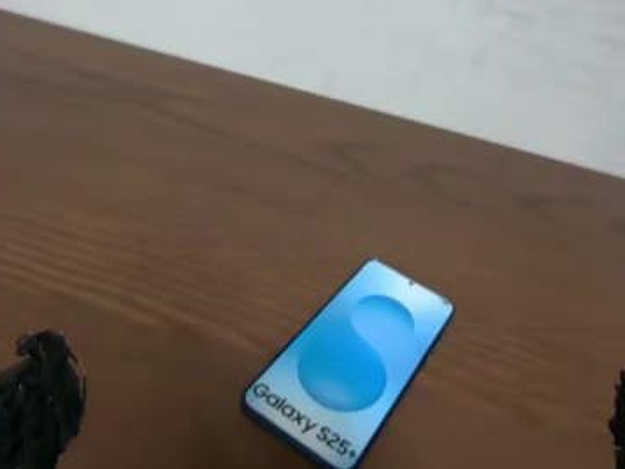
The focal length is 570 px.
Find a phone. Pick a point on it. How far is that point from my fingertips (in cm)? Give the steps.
Where the fingertips would meet: pixel (342, 392), depth ≈ 9.5 cm
Phone: pixel (322, 397), depth ≈ 32.7 cm
Ahead = object depth − fingertip depth = 32.7 − 9.5 = 23.2 cm
Right of the fingertips ≈ -1.4 cm
Down from the fingertips ≈ 8.5 cm
Distance = √(ahead² + right² + down²) = √(23.2² + (-1.4)² + 8.5²) = 24.7 cm
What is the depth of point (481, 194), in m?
0.548
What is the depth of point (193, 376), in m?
0.328
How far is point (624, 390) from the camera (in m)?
0.095
